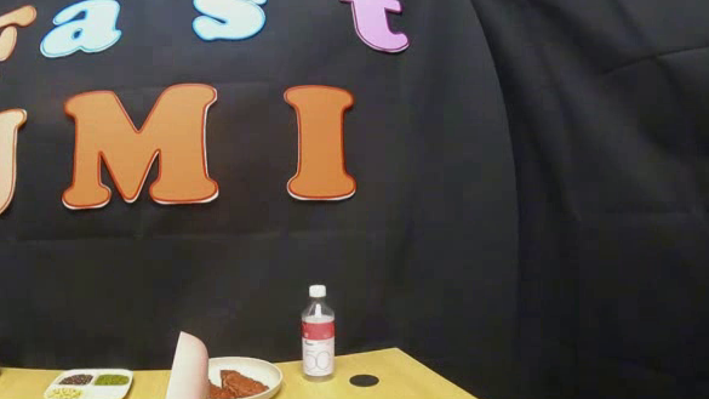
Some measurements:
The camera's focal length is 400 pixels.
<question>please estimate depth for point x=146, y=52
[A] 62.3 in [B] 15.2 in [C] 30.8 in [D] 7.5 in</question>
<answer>[C]</answer>
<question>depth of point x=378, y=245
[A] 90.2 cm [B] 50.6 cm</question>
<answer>[A]</answer>
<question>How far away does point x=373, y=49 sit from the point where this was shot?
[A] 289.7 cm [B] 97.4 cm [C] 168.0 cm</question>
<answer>[B]</answer>
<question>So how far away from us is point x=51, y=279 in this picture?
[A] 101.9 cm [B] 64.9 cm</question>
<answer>[B]</answer>
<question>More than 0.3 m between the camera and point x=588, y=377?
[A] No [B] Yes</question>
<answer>[B]</answer>
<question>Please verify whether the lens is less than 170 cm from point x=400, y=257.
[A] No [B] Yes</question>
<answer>[B]</answer>
